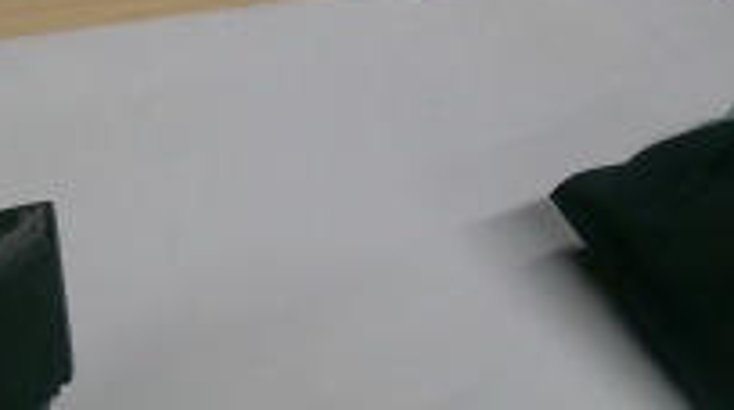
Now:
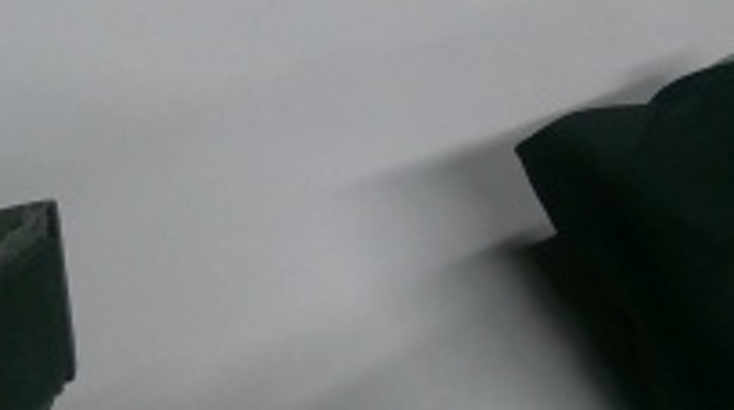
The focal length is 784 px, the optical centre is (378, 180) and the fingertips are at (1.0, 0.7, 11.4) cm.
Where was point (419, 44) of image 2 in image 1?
[496, 145]
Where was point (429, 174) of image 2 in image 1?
[504, 219]
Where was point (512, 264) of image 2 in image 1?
[561, 264]
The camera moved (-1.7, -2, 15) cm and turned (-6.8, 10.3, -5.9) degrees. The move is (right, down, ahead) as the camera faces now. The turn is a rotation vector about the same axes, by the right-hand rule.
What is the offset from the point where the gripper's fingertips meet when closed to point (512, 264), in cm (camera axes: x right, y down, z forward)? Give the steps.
Same point in image 1: (561, 264)
Lens distortion: small
Corrected for the turn = (561, 264) rotated by (6.8, -10.3, 5.9) degrees = (412, 180)
Shift in x = 412 - 512 = -100 px
Pixels from centre = 412 - 378 = 34 px
Depth = (focal length × move right - pixels from centre × move ahead) / shift = (784 × (-1.7) - 34 × 15) / (-100) = (-1332.8 - 510) / (-100) = -1842.8 / (-100) = 18.4 cm
Right of the camera = (x - centre x) × depth / focal length = (512 - 378) × 18.4 / 784 = 3.1 cm
Down from the camera = (y - centre y) × depth / focal length = (264 - 180) × 18.4 / 784 = 2.0 cm
From the fingertips = (right, down, depth) - fingertips = (3.1, 2.0, 18.4) - (1.0, 0.7, 11.4) = (2.1, 1.3, 7.0) cm
Would closing now pinch that exact spot? no
